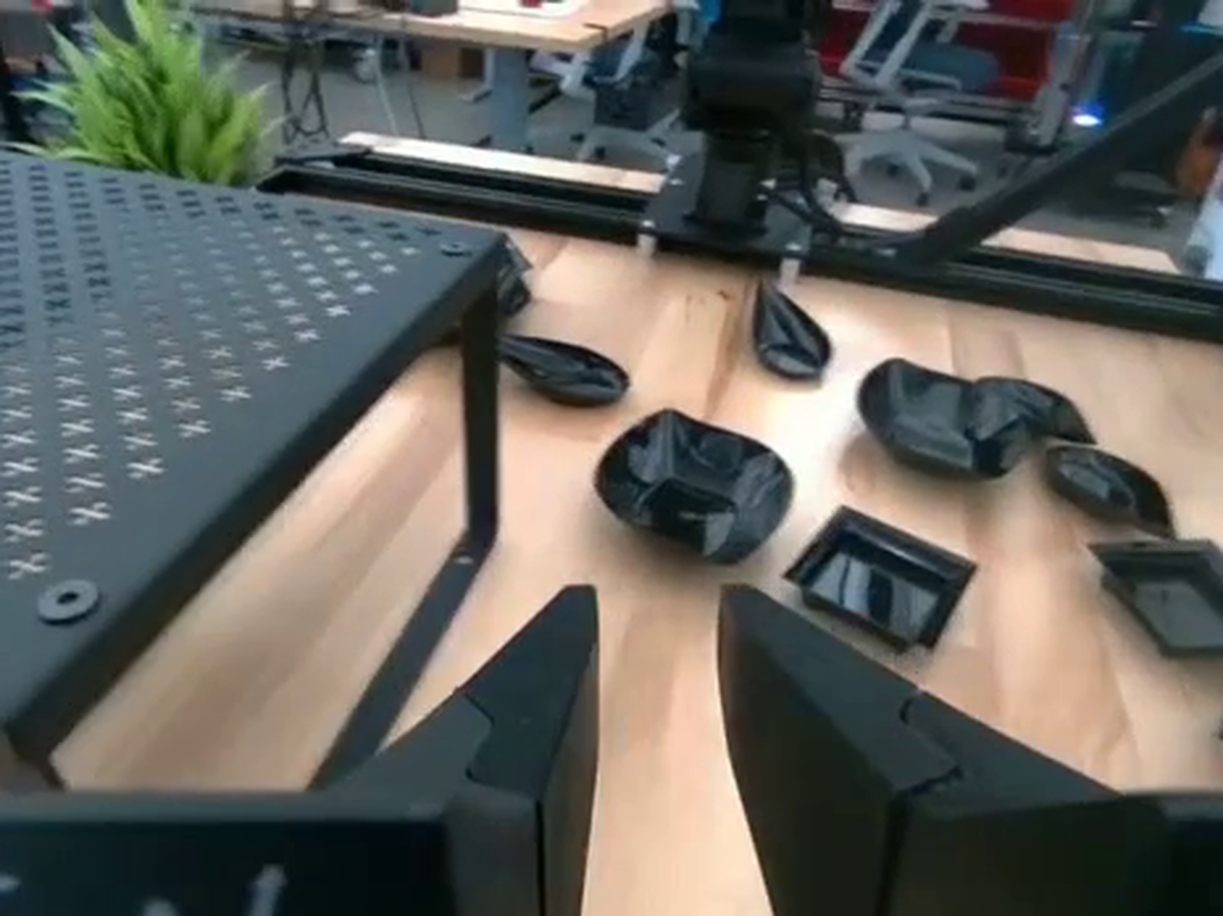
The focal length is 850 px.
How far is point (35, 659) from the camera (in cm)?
13.4
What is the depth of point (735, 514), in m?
0.354
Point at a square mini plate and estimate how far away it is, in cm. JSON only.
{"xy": [879, 577], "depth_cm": 34.6}
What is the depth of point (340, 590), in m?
0.340
